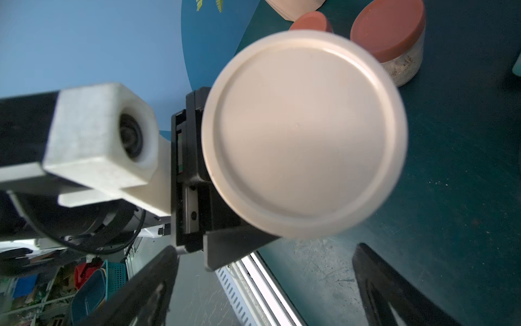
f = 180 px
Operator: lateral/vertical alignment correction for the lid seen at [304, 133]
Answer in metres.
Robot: Move 0.015 metres right and 0.065 metres up to align with the lid seen at [304, 133].
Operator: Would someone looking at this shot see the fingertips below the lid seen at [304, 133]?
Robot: Yes.
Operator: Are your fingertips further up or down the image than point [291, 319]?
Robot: In the image, the fingertips appear further up.
